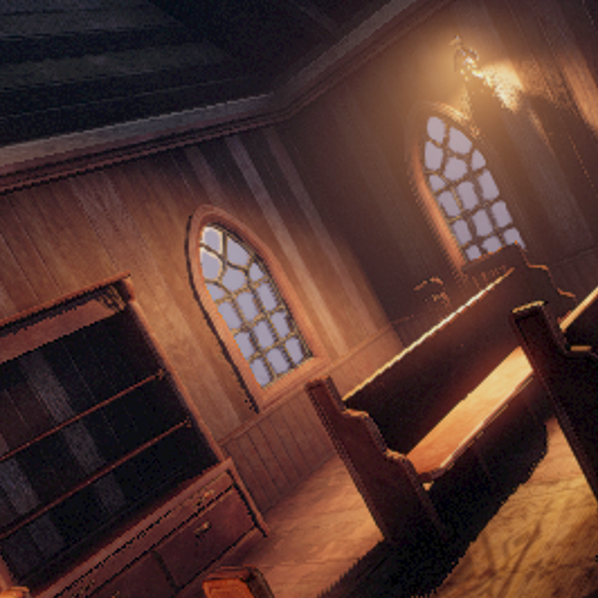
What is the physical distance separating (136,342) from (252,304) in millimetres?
31025

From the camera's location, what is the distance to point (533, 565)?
369 cm

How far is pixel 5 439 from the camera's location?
6.24m

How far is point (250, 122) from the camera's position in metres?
8.84

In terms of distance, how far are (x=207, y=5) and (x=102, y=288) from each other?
3.83 meters

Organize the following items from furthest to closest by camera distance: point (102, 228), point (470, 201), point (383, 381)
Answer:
point (470, 201)
point (102, 228)
point (383, 381)

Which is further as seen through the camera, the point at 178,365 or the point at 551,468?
the point at 178,365

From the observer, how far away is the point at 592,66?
21.4 ft

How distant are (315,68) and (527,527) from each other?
619 cm

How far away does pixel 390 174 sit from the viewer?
8564mm

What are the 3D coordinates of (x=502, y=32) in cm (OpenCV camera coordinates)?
(206, -268, 701)

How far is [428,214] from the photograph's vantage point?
830cm

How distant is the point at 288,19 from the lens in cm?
843

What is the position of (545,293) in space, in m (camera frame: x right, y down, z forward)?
(2.38, -0.05, 6.62)

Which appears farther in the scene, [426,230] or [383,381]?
[426,230]

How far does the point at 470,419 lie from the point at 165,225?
4.08 m

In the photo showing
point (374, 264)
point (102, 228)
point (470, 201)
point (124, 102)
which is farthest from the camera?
point (470, 201)

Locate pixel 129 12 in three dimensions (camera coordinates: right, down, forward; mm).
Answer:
(-1777, -3129, 8348)

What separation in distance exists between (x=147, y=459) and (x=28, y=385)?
121 centimetres

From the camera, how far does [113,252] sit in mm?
7311

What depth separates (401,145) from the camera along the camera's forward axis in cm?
831

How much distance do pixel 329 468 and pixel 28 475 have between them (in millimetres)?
2891

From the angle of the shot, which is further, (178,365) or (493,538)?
(178,365)
